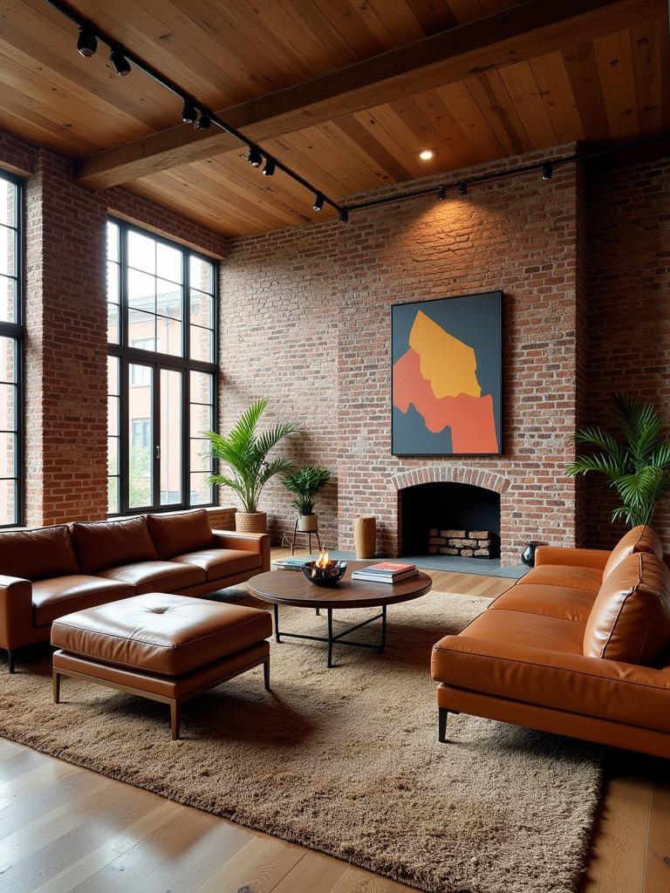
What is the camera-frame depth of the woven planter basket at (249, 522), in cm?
743.4
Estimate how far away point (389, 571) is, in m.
3.84
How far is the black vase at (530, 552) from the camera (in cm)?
566.4
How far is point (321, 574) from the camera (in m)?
3.65
